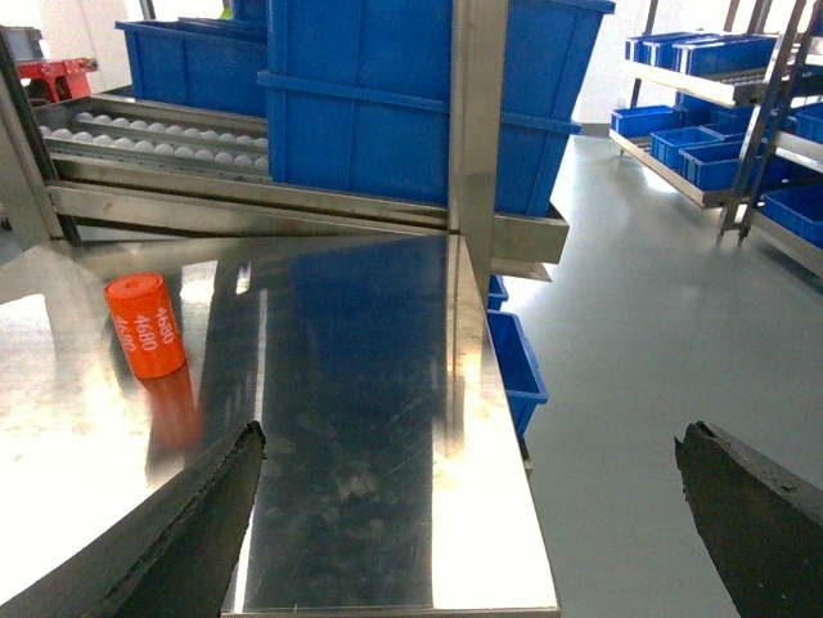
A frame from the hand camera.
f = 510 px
* **farthest of the small blue bin at pixel (524, 385) and the orange disc at pixel (138, 301):** the small blue bin
* **length estimate for the orange disc at pixel (138, 301):** 3.6 inches
* **direct distance the orange disc at pixel (138, 301)–the small blue bin at pixel (524, 385):** 35.6 inches
